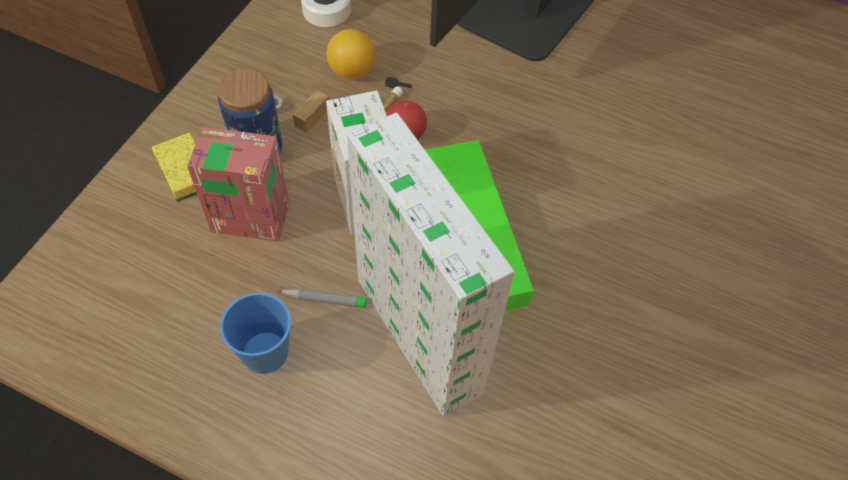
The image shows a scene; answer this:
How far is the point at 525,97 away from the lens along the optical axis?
1.23m

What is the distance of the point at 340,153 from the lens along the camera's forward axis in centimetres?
97.3

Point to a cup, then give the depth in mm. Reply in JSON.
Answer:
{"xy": [257, 331], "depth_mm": 991}

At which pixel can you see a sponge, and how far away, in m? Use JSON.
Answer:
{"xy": [176, 163], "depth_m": 1.106}

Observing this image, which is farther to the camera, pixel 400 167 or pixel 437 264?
pixel 400 167

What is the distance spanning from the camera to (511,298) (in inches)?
39.42

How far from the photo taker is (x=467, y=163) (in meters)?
1.10

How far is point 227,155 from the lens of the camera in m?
0.96

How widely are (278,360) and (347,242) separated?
202mm

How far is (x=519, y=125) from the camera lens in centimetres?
119.5

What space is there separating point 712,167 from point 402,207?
61.1 cm

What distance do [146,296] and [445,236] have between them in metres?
0.48

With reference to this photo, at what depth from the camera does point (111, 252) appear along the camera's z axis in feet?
3.47

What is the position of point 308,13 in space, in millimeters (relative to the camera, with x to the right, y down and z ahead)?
(-184, -362, 1276)

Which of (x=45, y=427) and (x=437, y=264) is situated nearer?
(x=437, y=264)

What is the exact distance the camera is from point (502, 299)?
2.464 ft

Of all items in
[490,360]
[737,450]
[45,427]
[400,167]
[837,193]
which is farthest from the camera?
[45,427]

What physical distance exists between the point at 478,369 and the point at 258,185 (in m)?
0.34

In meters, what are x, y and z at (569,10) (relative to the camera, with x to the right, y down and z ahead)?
(0.240, -0.378, 1.316)
